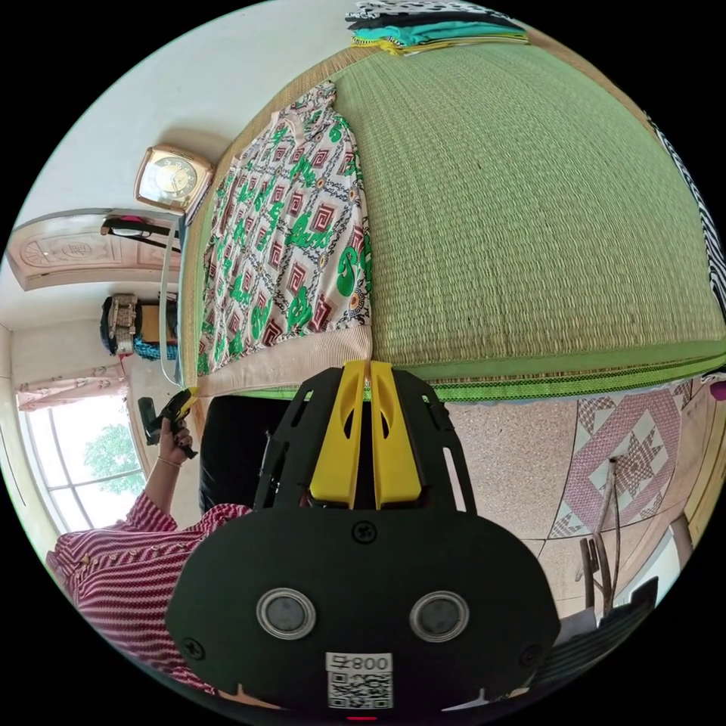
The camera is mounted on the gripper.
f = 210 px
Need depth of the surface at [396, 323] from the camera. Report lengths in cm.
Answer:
The camera is 19.6 cm from the surface at [396, 323].
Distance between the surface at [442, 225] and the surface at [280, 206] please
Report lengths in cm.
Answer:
29.0 cm
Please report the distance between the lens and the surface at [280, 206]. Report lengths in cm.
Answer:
It's about 28.3 cm away.
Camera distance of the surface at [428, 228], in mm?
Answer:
168 mm from the camera.
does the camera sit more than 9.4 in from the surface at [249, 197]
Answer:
yes
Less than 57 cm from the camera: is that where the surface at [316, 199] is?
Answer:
yes
